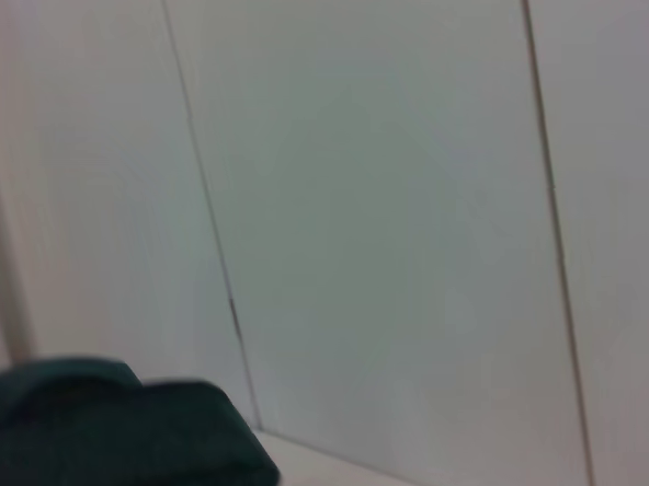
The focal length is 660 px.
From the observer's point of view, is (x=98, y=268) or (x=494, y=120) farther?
(x=98, y=268)

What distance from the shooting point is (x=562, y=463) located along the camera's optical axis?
1.420ft

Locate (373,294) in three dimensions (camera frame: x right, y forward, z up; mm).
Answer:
(38, 513, -40)

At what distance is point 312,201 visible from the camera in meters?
0.536

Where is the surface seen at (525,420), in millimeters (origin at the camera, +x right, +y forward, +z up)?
(133, 443, -118)

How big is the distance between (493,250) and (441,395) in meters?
0.133

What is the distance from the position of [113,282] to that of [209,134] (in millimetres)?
374

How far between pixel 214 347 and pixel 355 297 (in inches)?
10.29

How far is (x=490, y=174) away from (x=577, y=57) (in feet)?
0.279

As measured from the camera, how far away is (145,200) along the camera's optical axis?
77.1 cm

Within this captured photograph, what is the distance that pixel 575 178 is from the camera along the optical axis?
1.207 ft

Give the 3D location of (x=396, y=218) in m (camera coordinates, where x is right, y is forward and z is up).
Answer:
(0.051, 0.473, 0.018)

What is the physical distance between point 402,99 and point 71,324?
82.7 cm

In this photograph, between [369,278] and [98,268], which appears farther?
[98,268]

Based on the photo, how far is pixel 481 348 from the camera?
0.450 metres

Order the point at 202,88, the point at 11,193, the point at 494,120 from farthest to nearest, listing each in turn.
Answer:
the point at 11,193, the point at 202,88, the point at 494,120

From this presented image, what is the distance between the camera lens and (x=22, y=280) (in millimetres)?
1272

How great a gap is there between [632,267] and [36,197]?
3.119 ft

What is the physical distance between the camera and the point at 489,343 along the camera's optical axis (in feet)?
1.456

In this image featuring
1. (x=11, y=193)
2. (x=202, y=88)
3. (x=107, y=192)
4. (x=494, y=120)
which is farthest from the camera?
(x=11, y=193)

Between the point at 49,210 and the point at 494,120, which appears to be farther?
the point at 49,210

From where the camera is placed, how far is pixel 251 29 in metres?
0.538

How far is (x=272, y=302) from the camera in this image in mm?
621
